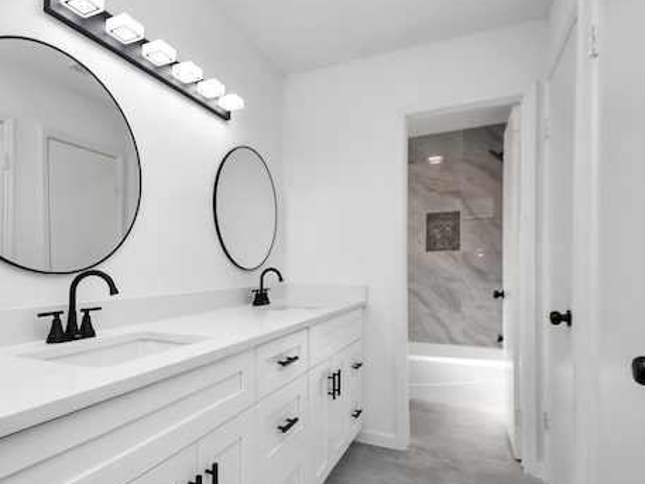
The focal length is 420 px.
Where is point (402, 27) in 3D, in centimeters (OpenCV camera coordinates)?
(43, -120, 248)

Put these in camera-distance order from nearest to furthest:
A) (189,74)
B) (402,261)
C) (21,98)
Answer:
(21,98)
(189,74)
(402,261)

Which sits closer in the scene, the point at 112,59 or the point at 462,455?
the point at 112,59

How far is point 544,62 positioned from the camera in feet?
8.07

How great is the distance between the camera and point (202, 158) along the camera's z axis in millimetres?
2032

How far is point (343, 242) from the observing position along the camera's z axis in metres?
2.77

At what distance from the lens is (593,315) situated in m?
1.47

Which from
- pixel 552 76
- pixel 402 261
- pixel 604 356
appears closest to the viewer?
pixel 604 356

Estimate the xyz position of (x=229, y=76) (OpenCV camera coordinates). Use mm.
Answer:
(-526, -914, 2313)

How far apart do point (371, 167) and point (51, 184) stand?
6.20 ft

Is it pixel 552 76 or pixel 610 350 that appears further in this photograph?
pixel 552 76

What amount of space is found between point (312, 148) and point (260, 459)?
2040 millimetres

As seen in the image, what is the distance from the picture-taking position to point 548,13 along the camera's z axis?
7.89 ft

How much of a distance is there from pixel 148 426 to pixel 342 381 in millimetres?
1454

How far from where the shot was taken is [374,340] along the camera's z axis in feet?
8.81

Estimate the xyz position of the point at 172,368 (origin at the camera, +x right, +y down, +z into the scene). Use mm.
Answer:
(-342, 290, 920)

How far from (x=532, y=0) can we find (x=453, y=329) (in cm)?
283

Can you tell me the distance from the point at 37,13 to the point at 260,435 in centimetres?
151

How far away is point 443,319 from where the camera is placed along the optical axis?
14.0ft

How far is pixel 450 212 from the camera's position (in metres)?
4.31

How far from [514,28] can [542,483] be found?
242 cm

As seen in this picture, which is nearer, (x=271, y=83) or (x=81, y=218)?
(x=81, y=218)

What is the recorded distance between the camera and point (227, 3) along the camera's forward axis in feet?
7.03
